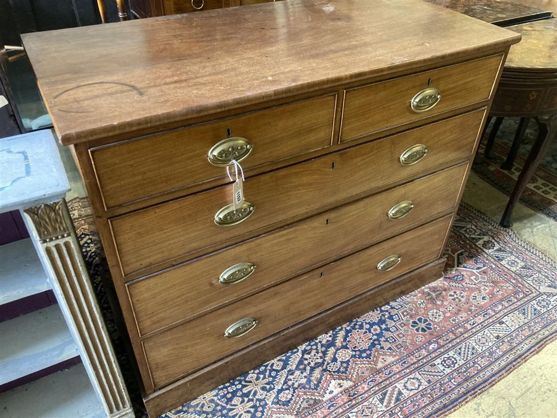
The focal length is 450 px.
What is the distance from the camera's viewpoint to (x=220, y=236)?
3.63 ft

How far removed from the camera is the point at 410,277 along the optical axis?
170 cm

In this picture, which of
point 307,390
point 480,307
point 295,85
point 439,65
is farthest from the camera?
point 480,307

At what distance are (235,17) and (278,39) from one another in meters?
0.24

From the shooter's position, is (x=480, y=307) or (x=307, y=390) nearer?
(x=307, y=390)

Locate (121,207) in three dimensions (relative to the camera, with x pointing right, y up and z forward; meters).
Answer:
(-0.32, 0.00, 0.92)

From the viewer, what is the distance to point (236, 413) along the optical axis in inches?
53.2

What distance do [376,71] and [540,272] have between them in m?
1.28

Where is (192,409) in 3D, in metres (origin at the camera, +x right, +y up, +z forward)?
(-0.26, -0.60, 1.36)

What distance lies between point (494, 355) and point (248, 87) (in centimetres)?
123

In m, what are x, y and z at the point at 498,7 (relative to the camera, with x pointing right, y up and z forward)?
(0.99, 0.91, 2.03)

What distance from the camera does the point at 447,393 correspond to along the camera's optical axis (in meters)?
1.41

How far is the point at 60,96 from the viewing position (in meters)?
0.91

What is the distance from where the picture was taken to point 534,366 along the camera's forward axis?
1.49 meters

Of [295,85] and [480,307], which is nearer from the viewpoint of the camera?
[295,85]

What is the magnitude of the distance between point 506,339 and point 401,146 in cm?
82

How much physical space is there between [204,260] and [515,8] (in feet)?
6.18

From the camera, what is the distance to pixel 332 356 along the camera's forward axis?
4.97 feet

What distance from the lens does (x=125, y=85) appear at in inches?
37.5

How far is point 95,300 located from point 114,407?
0.39m

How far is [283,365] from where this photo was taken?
1.48 meters

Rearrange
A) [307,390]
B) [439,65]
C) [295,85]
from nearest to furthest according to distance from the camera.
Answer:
[295,85]
[439,65]
[307,390]

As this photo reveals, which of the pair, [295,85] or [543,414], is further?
[543,414]
